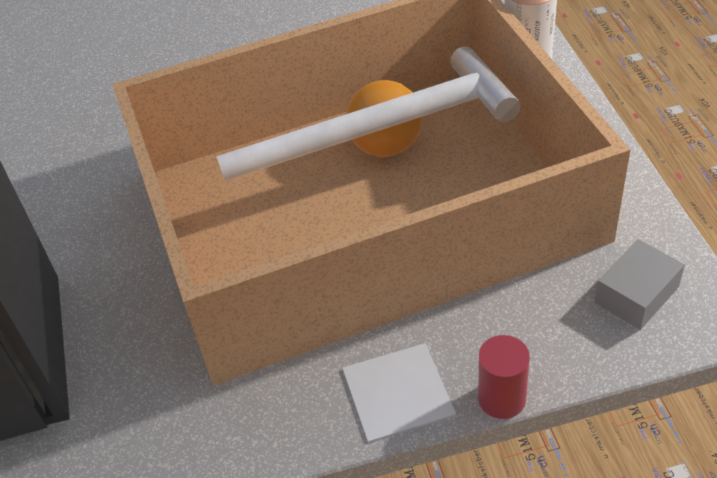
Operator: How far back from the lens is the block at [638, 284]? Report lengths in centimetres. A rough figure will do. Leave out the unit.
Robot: 84
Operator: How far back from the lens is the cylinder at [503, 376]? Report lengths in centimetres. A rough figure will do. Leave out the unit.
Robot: 75
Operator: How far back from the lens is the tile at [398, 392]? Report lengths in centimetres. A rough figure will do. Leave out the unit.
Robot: 82
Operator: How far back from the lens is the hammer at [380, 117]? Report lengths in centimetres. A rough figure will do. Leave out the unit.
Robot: 93
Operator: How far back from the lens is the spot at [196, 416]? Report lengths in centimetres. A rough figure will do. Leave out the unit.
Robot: 83
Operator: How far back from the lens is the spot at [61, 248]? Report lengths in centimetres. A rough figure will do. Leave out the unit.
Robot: 97
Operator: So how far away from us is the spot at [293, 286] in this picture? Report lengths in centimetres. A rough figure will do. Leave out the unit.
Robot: 79
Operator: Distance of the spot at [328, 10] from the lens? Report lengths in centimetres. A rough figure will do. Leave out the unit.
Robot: 121
